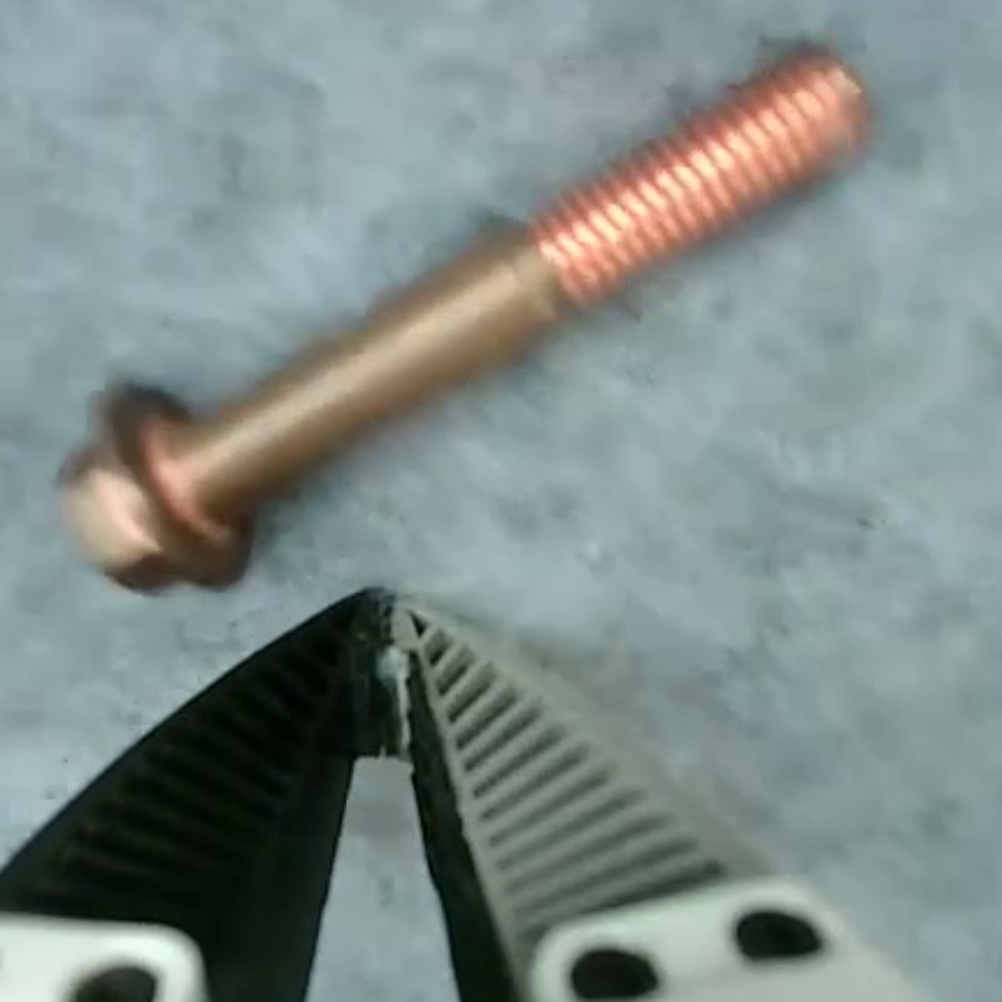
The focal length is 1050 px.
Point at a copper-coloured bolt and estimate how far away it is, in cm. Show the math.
Position in the image: (440, 349)
Edges: (78, 532), (846, 150)
Apparent size = √((846 − 78)² + (532 − 150)²) = 858 px
Physical size ≈ 7.9 cm
Distance = focal length × physical size / apparent size = 1050 × 7.9 / 858 = 9.7 cm
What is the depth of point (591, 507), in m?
0.113
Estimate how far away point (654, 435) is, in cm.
10.8
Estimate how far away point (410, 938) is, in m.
0.159
